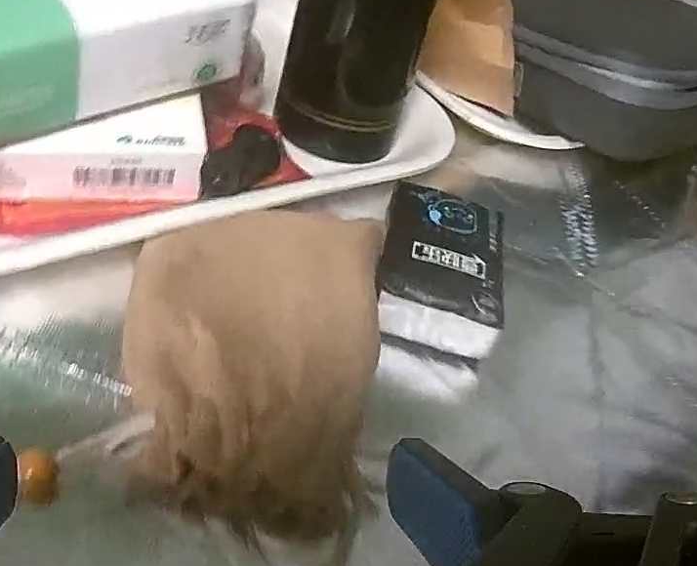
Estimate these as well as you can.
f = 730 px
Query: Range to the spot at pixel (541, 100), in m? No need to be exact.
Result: The camera is 0.40m from the spot at pixel (541, 100).
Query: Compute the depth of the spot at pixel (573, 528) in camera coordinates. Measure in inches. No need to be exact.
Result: Roughly 4in from the viewpoint.
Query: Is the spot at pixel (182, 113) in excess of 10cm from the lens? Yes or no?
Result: yes
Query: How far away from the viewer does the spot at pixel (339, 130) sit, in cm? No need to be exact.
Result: Looks like 35cm.
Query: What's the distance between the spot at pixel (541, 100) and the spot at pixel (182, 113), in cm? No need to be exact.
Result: They're about 21cm apart.
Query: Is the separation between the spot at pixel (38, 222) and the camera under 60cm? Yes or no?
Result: yes
